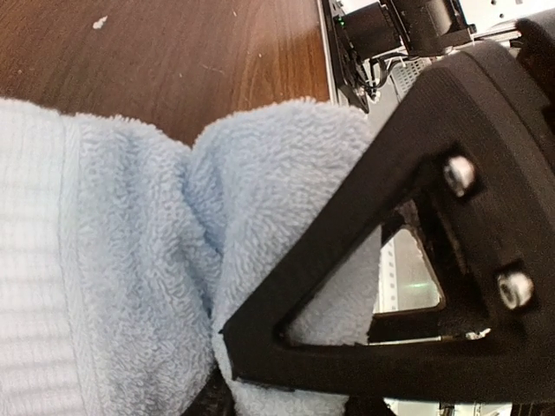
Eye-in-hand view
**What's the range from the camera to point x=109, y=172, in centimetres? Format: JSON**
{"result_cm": 6.3}

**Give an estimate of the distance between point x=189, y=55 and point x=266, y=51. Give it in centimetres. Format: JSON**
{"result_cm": 7.1}

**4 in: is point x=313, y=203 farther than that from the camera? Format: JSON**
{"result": false}

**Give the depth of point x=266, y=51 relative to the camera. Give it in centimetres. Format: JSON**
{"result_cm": 16.4}

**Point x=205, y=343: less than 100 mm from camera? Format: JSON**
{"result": true}

